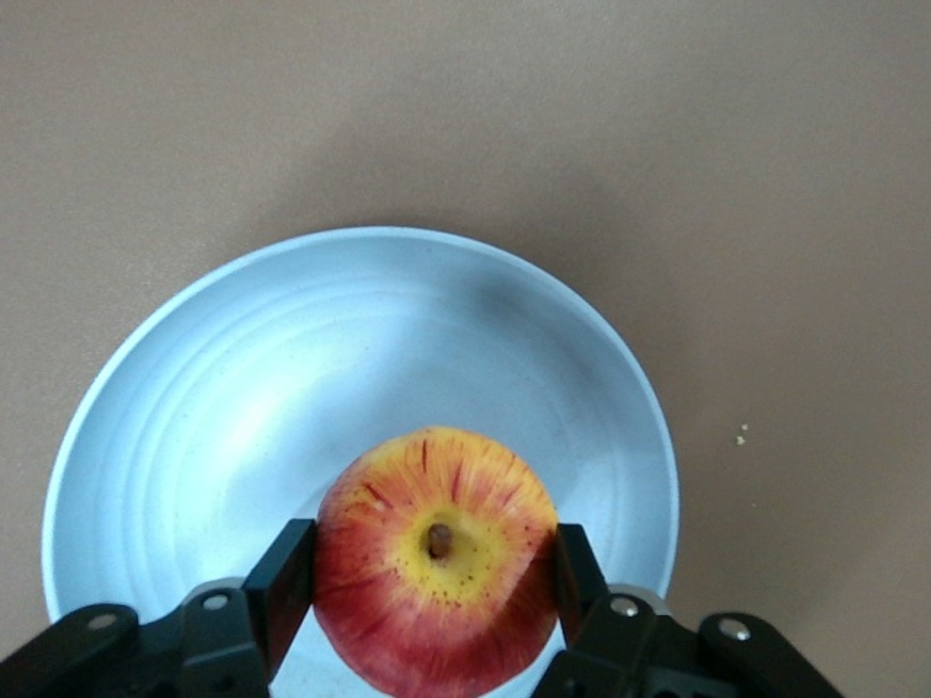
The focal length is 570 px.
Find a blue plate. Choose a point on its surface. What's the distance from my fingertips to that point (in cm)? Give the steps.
Where the fingertips would meet: at (434, 568), depth ~ 16.4 cm
Blue plate: at (325, 345), depth ~ 19.0 cm
Ahead = object depth - fingertip depth = 19.0 - 16.4 = 2.6 cm
Right of the fingertips ~ -3.8 cm
Down from the fingertips ~ -6.6 cm
Total distance = sqrt(ahead**2 + right**2 + down**2) = sqrt(2.6**2 + (-3.8)**2 + (-6.6)**2) = 8.0 cm
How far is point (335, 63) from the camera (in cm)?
18.7
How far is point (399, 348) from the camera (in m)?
0.20
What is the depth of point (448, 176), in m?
0.20
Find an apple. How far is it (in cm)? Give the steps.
Location: (434, 585)
Edges: (314, 562), (552, 562)
Apparent span = 552 - 314 = 238 px
Physical span ~ 6.0 cm
Depth = focal length * physical span / apparent span = 570 * 6.0 / 238 = 14.4 cm
